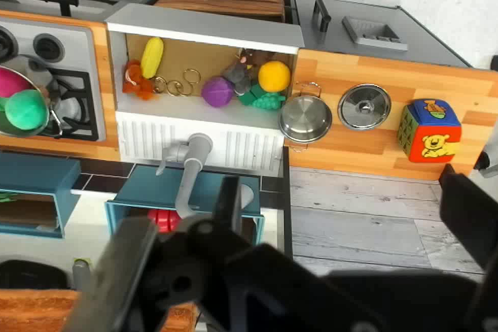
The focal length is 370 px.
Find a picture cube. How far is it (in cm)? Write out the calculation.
Position in the image: (430, 130)
Opposite edges: (429, 98), (429, 163)
Apparent size = 163 - 98 = 65 px
Physical size ≈ 11.7 cm
Depth = focal length * physical size / apparent size = 370 * 11.7 / 65 = 66.6 cm
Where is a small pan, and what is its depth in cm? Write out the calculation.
Position in the image: (306, 118)
Opposite edges: (278, 119), (332, 119)
Apparent size = 332 - 278 = 54 px
Physical size ≈ 9.8 cm
Depth = focal length * physical size / apparent size = 370 * 9.8 / 54 = 67.1 cm
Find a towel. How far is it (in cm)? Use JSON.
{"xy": [16, 307], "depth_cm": 42.4}
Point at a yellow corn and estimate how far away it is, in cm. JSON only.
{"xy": [152, 57], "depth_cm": 72.0}
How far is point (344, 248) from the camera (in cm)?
58.8
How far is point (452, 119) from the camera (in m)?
0.639
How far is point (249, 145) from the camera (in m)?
0.721
